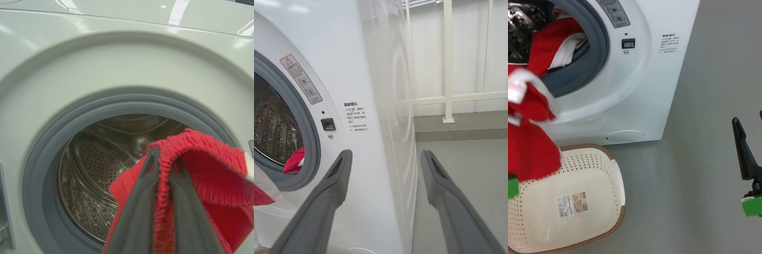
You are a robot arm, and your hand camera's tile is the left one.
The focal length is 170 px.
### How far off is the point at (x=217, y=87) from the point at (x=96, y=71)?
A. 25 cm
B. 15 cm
B.

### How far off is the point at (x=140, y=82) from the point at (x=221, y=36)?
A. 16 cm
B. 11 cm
B.

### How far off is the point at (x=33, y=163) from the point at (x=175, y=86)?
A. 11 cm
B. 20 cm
B.

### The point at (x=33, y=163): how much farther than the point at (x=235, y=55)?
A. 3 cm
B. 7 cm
B.

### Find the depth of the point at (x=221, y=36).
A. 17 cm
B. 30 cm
A.

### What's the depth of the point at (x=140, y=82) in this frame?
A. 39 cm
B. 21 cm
B.

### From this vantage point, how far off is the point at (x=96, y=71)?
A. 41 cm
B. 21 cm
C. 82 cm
B.

